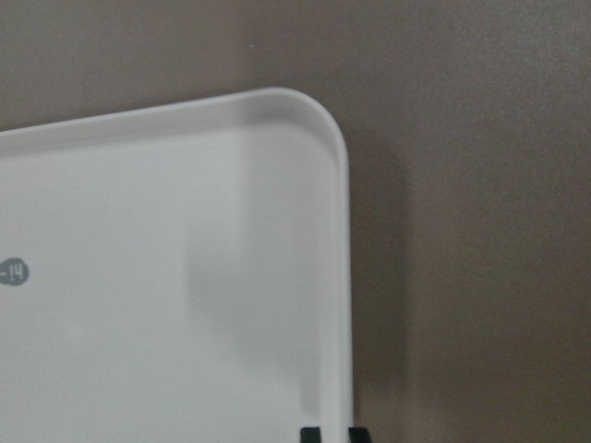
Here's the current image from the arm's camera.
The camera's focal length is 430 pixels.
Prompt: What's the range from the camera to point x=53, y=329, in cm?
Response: 23.6

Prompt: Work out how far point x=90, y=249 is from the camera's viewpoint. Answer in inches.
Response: 9.2

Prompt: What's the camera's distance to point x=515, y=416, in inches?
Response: 6.2

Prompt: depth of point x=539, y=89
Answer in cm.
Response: 16.2

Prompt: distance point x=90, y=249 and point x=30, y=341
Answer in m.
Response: 0.065

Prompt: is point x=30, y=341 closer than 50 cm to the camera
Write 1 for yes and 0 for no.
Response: 1

